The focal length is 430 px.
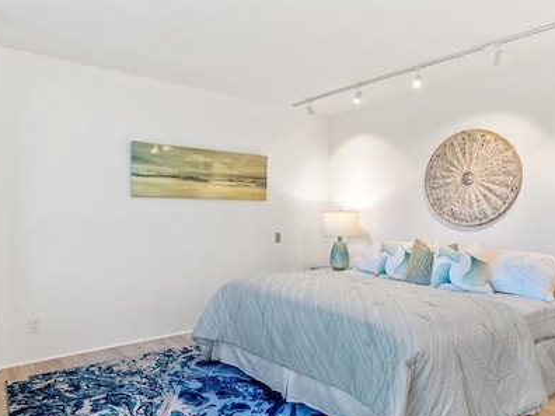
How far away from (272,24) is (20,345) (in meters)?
3.00

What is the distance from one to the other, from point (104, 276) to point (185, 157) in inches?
51.8

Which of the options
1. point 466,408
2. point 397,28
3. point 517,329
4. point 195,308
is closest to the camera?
point 466,408

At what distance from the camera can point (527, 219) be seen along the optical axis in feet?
11.6

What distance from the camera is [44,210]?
338 cm

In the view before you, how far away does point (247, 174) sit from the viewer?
4.58 m

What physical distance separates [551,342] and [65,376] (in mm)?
3330

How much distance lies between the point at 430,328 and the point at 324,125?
3.73 meters

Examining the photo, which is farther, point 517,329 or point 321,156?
point 321,156

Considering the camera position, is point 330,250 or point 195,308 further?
point 330,250

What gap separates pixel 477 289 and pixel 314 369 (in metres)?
1.46

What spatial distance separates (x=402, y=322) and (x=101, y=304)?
264 cm

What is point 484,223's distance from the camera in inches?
149

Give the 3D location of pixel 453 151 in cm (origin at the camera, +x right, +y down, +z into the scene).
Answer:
(162, -51, 403)

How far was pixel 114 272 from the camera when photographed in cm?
370

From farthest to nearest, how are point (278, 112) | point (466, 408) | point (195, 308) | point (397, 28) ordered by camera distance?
1. point (278, 112)
2. point (195, 308)
3. point (397, 28)
4. point (466, 408)

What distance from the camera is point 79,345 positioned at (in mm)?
3512

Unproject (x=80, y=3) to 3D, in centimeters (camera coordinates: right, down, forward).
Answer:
(-114, -118, 256)

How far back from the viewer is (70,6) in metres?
2.59

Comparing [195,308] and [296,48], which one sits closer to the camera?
[296,48]

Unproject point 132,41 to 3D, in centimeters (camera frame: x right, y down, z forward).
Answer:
(-103, -117, 310)

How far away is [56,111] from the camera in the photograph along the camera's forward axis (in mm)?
3456

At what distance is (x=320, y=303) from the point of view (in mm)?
2512
